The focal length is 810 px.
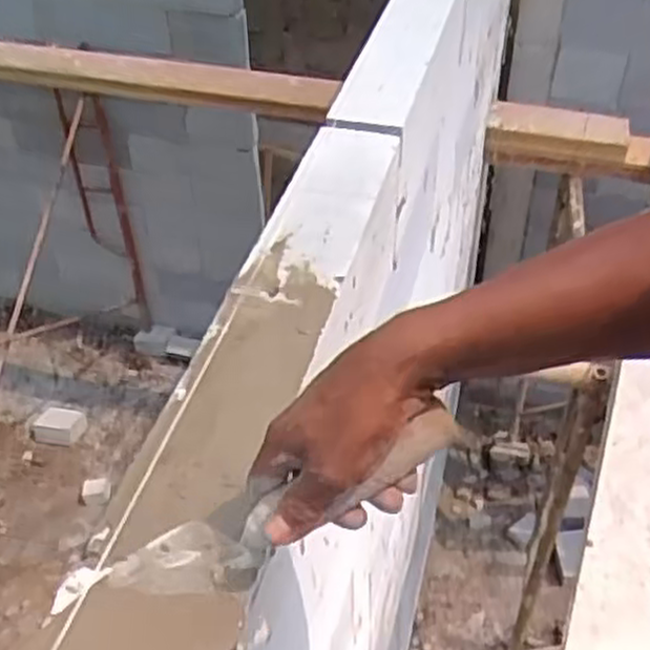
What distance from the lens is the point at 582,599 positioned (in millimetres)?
1500

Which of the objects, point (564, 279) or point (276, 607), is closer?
point (564, 279)

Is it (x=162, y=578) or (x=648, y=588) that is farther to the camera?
(x=648, y=588)

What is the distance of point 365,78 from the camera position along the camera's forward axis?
42.63 inches

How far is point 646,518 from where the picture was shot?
5.468ft

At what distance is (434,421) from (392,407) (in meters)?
0.05

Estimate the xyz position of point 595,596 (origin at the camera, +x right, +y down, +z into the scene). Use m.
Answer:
(0.497, 0.498, 1.504)

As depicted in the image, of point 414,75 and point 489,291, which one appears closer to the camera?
point 489,291

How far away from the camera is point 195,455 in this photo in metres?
0.64

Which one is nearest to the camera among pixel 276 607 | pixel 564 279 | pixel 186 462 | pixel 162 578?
pixel 564 279

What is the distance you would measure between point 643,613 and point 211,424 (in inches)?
45.56

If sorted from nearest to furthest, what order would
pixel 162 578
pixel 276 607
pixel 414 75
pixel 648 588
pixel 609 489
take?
1. pixel 162 578
2. pixel 276 607
3. pixel 414 75
4. pixel 648 588
5. pixel 609 489

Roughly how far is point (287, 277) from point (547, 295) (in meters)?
0.41

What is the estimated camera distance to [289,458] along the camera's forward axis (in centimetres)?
46.5

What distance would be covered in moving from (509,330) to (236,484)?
27.9cm

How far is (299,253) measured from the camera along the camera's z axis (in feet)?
2.74

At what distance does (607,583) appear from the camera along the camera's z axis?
152.9 cm

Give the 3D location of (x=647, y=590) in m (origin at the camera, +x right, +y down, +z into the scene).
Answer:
(0.600, 0.494, 1.522)

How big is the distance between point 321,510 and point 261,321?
0.980 ft

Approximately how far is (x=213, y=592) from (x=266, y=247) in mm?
401

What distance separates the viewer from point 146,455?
2.107ft

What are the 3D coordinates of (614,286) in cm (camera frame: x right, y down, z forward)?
(15.1, -2.0, 42.0)

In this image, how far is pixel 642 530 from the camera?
63.74 inches
